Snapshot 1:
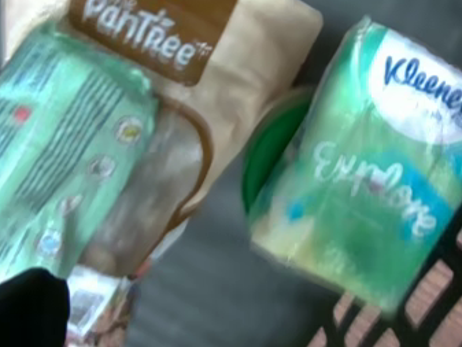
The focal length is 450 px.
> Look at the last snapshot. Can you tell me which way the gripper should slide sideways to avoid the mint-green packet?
left
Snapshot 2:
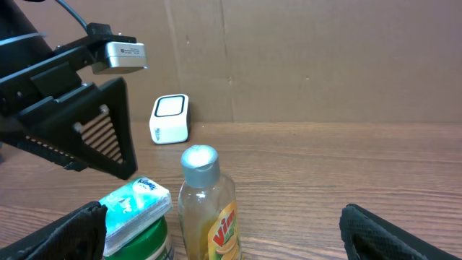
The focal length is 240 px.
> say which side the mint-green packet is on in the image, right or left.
left
